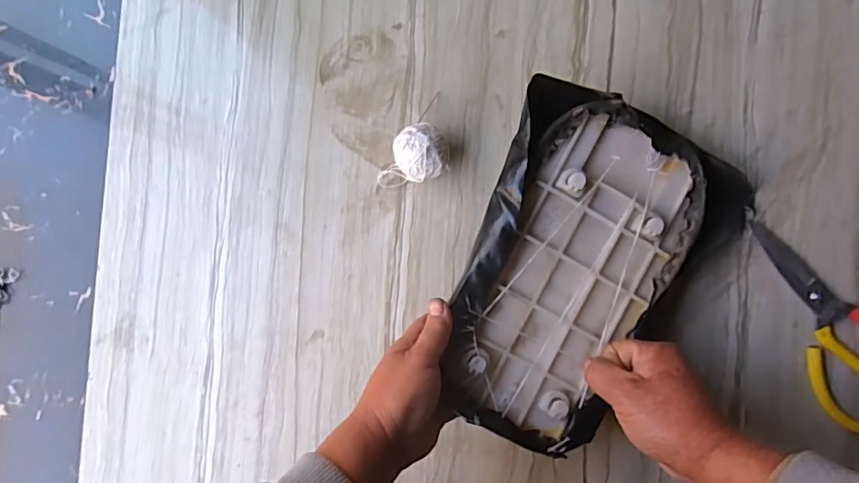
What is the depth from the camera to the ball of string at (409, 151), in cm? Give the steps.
Opposite edges: (381, 170), (444, 170)
Real span across the view: about 6.0 cm
Apparent span = 444 - 381 = 63 px
Focal length: about 530 px
Distance from the camera = focal length * real span / apparent span = 530 * 6.0 / 63 = 50.5 cm
